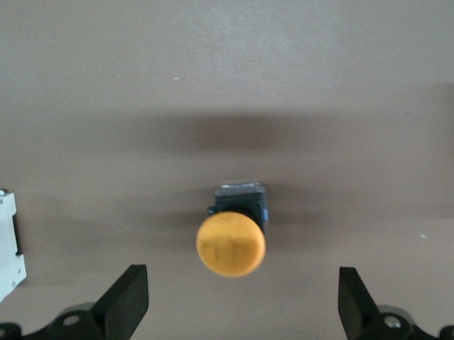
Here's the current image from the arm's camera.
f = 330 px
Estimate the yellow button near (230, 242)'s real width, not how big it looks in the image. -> 3.9 centimetres
